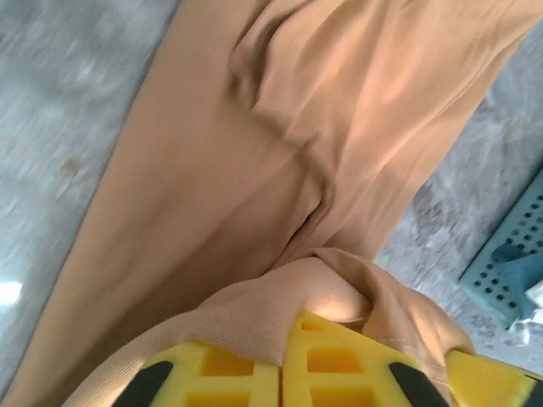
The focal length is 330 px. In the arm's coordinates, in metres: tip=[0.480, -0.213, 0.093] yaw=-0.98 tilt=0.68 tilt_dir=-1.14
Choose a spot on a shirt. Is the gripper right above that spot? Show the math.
Shirt: at (255, 162)
Spot straight below the gripper: (175, 218)
Gap right in the image ≈ 0.041 m
Gap up in the image ≈ 0.015 m
Image right, in the arm's axes = (cos(yaw), sin(yaw)) = (cos(-0.98), sin(-0.98)) = (0.557, -0.830)
Image up, in the arm's axes = (-sin(yaw), cos(yaw)) = (0.830, 0.557)
Move = gap right * image right + gap up * image up = 0.041 * (0.557, -0.830) + 0.015 * (0.830, 0.557) = (0.035, -0.026) m
New position = tip + move = (0.480, -0.213) + (0.035, -0.026) = (0.515, -0.239) m
Length of the move = sqrt(0.035^2 + (-0.026)^2) = 0.044 m
Lined up (within 0.02 m)? 0.044 >= 0.02, so no
